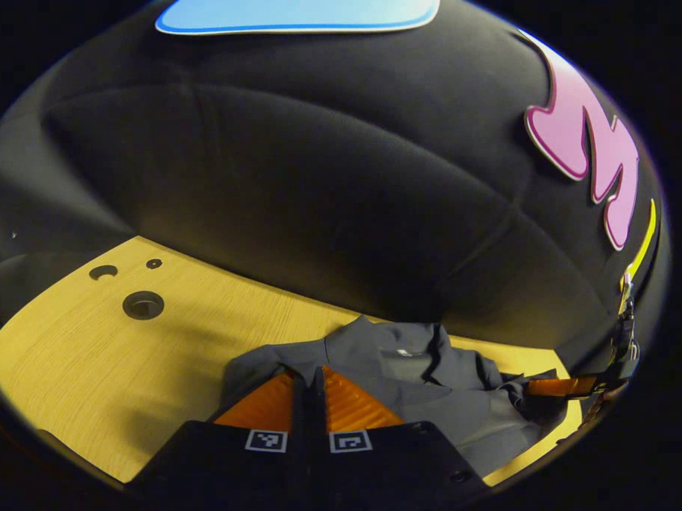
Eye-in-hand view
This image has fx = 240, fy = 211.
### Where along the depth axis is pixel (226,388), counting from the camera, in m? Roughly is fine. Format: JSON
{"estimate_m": 0.17}

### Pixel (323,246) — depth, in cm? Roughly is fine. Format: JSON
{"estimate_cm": 26}

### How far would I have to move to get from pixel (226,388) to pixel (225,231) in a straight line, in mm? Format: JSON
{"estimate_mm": 197}

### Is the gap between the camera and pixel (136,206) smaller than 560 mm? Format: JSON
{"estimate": true}

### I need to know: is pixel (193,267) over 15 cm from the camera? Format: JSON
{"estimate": true}

